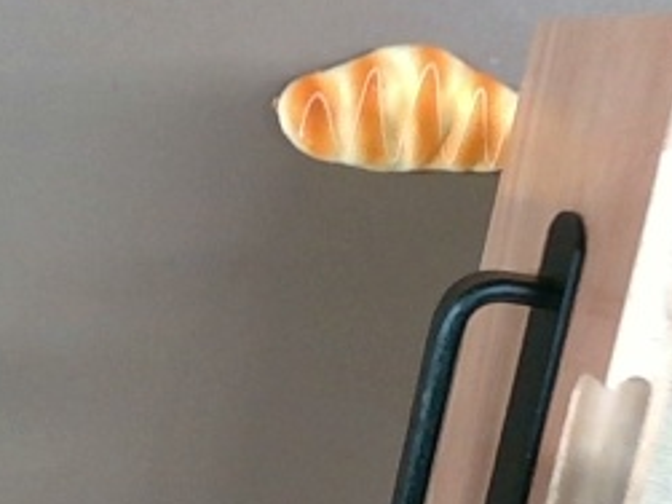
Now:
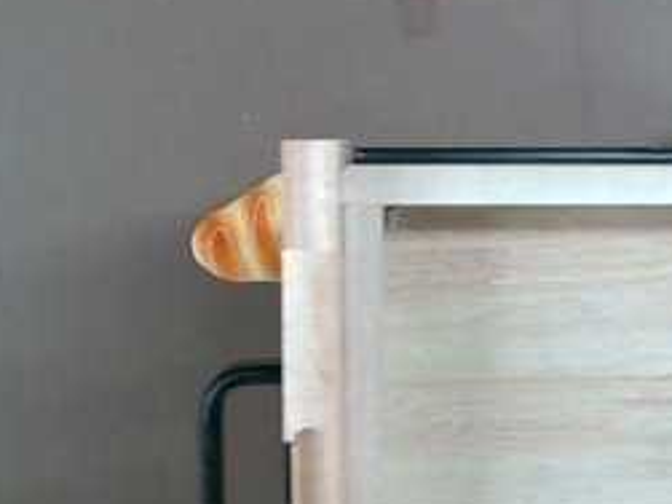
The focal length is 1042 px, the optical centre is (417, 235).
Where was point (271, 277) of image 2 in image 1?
[362, 164]
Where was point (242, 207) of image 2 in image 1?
[348, 76]
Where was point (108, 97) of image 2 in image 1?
out of view
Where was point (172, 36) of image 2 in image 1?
out of view
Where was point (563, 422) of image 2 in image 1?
out of view
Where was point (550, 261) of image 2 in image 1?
out of view
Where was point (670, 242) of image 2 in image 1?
out of view
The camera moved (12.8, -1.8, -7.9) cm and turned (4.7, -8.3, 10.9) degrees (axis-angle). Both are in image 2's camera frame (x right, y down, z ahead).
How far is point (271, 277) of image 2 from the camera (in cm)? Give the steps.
In image 1: (362, 164)
Lens distortion: small
Without the rotation = (362, 164) rotated by (-4.7, 8.3, -10.9) degrees = (508, 246)
Disparity in x = 508 − 271 = 237 px
Pixels from centre = 508 − 417 = 91 px
Depth = (focal length × move right − pixels from centre × move ahead) / disparity = (1042 × 12.8 − 91 × (-7.9)) / 237 = (13337.6 − (-718.9)) / 237 = 14056.5 / 237 = 59.3 cm
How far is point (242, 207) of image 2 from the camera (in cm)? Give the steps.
In image 1: (348, 76)
Lens distortion: small
Without the rotation = (348, 76) rotated by (-4.7, 8.3, -10.9) degrees = (478, 164)
Disparity in x = 478 − 242 = 236 px
Pixels from centre = 478 − 417 = 61 px
Depth = (focal length × move right − pixels from centre × move ahead) / disparity = (1042 × 12.8 − 61 × (-7.9)) / 236 = (13337.6 − (-481.9)) / 236 = 13819.5 / 236 = 58.6 cm
